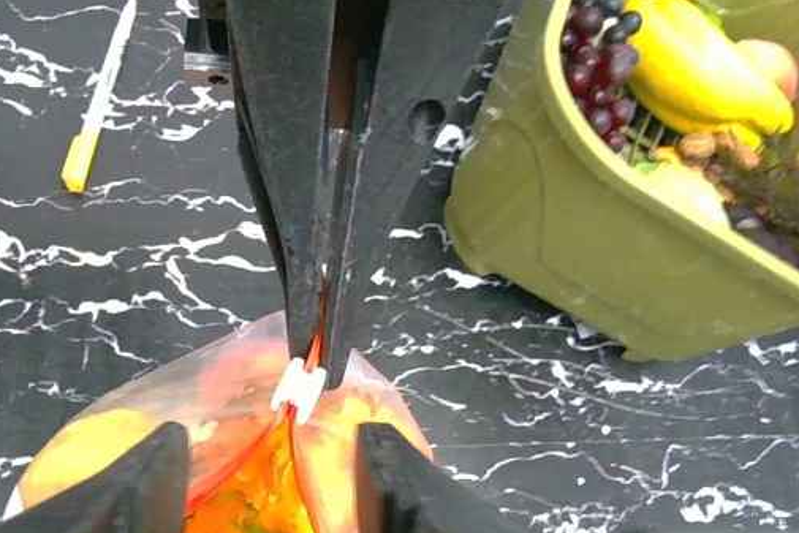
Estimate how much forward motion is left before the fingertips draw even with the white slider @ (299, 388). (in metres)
0.023 metres ahead.
